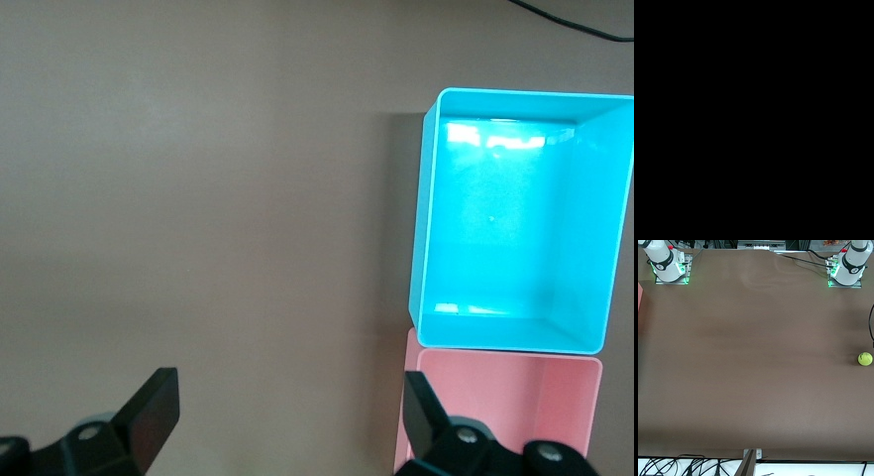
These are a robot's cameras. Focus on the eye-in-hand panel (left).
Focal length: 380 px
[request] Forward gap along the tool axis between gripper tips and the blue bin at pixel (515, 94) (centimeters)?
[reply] about 30.1 centimeters
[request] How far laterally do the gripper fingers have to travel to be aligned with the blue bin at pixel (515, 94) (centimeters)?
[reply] right: 24.2 centimeters
